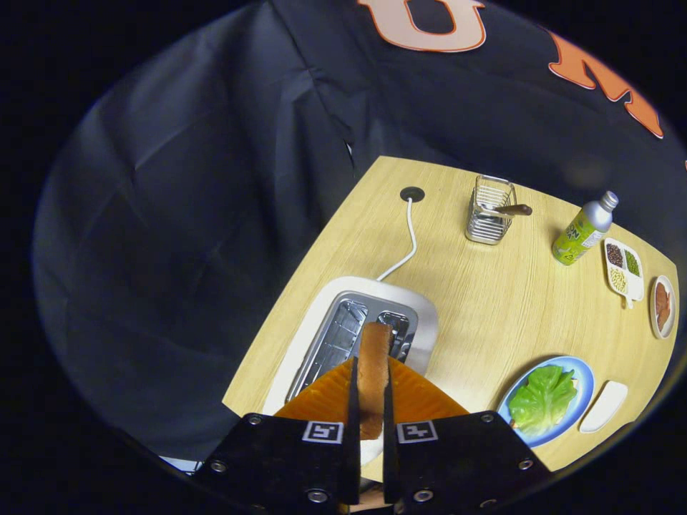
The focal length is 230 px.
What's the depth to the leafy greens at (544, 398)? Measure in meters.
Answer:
0.178 meters
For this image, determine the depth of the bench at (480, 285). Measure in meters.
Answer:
0.353 meters
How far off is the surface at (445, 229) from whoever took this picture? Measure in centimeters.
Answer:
43.7 centimeters
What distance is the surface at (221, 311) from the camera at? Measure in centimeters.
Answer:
66.6 centimeters
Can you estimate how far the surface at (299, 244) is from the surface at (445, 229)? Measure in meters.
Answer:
0.676 meters
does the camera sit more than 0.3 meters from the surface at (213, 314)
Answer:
yes
